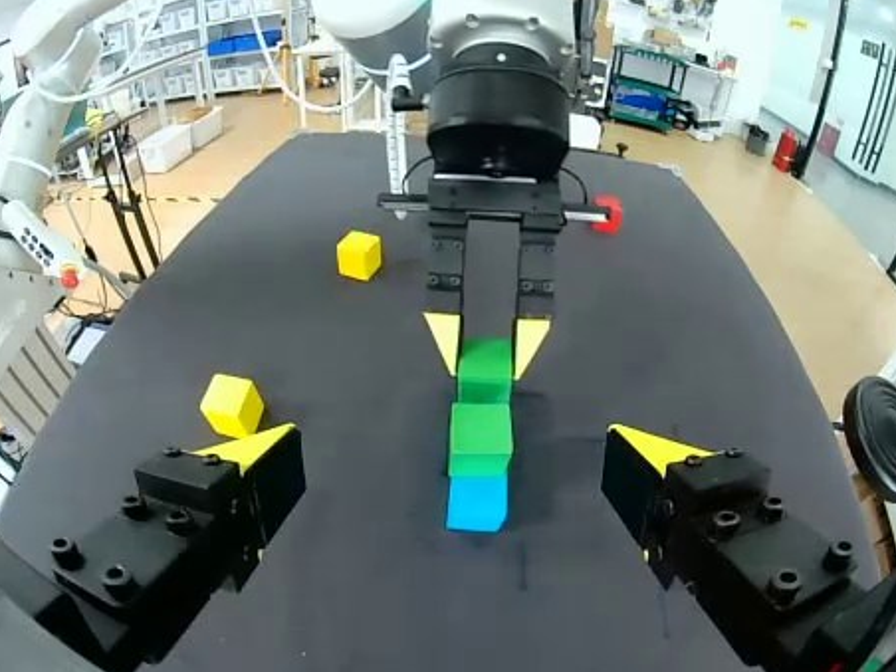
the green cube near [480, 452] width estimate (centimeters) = 3.0
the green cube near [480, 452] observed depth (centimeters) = 18.9
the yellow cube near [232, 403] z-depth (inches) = 8.8
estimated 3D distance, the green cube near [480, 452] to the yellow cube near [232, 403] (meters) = 0.156
